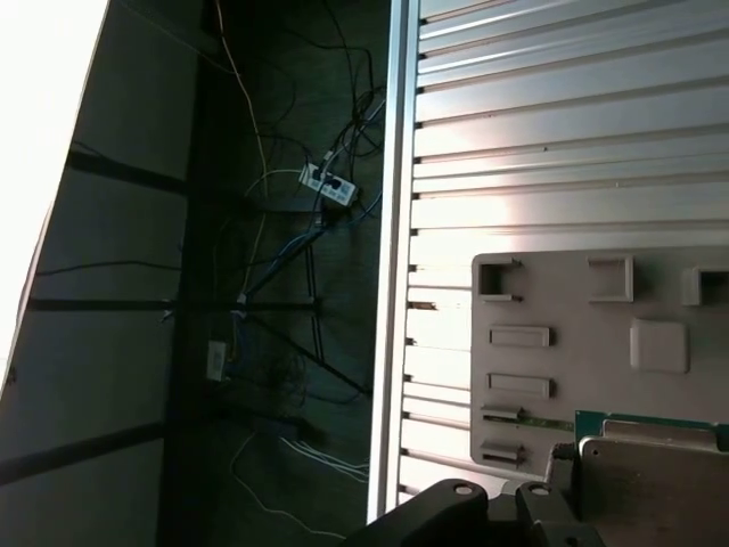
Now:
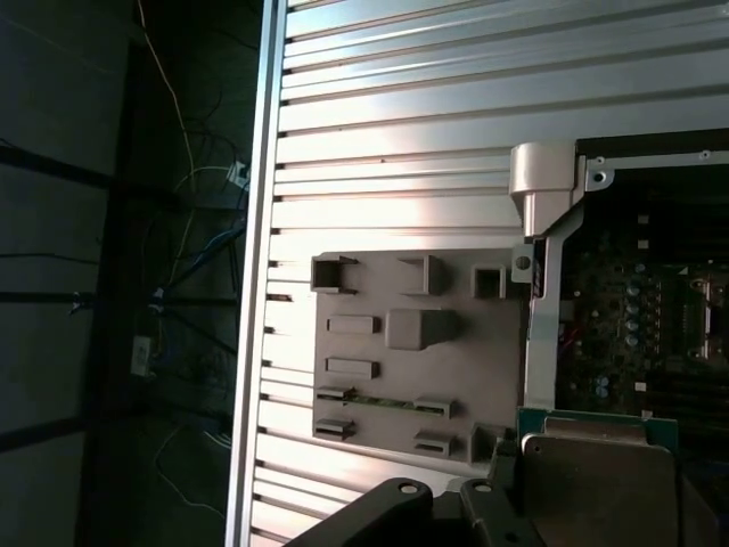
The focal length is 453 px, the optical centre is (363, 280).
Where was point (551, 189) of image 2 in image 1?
out of view
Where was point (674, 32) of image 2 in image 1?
out of view
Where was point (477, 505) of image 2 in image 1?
on the gripper
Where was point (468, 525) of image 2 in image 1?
on the gripper
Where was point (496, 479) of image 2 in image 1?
on the gripper
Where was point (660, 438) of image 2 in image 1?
on the gripper
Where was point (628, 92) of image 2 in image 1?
out of view
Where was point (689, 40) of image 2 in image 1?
out of view
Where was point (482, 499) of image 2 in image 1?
on the gripper
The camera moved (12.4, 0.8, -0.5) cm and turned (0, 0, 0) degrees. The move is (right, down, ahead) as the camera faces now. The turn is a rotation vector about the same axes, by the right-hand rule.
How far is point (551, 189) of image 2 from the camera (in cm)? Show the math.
Same point in image 1: out of view, so can't triangulate
Depth by eye ≈ 25.2 cm
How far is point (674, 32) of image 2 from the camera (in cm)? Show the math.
Same point in image 1: out of view, so can't triangulate
Depth by eye ≈ 37.2 cm
